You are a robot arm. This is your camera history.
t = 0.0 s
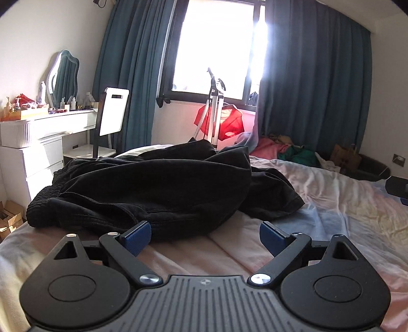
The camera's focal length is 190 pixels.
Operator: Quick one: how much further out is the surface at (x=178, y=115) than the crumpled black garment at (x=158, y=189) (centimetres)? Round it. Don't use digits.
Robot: One hundred forty-three centimetres.
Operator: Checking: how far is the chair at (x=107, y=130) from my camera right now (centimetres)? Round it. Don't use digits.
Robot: One hundred twenty-six centimetres.
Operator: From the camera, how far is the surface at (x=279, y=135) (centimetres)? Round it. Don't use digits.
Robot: One hundred sixty-eight centimetres.
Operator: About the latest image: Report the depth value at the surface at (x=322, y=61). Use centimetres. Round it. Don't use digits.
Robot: One hundred thirty-nine centimetres.
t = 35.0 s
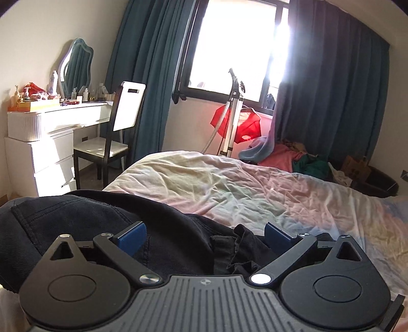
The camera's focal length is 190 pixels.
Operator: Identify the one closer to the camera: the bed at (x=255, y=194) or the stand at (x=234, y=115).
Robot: The bed.
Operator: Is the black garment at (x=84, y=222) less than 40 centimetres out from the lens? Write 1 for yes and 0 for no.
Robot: 1
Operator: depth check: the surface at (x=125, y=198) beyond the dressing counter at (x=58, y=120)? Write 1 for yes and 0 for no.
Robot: 0
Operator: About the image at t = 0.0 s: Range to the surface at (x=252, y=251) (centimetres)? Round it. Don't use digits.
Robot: Thirty-one centimetres.
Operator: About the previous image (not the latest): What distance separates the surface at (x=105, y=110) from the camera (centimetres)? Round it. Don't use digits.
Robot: One hundred twelve centimetres.
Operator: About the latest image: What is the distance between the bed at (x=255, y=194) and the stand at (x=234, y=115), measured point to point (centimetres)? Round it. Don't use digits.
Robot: Seventy-nine centimetres.
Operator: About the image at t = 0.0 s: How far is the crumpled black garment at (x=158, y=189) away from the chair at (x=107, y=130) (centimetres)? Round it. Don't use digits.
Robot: One hundred seventeen centimetres.
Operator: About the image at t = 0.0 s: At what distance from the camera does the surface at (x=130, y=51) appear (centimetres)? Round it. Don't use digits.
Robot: One hundred fifty-three centimetres.
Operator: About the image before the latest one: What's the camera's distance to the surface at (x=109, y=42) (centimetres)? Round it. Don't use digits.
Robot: One hundred forty-seven centimetres.
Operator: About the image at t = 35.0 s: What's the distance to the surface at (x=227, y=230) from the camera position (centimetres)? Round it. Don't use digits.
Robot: Thirty-three centimetres.
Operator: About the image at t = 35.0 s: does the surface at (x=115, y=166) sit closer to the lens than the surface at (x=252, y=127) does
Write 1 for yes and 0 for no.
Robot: 0
